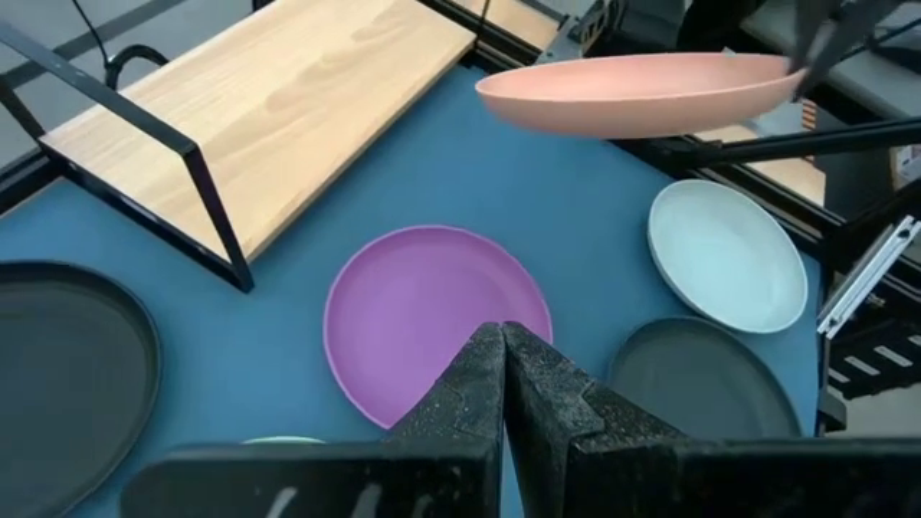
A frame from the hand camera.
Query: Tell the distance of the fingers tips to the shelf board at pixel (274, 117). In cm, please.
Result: 40.7
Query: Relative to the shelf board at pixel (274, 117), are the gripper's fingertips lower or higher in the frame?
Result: lower
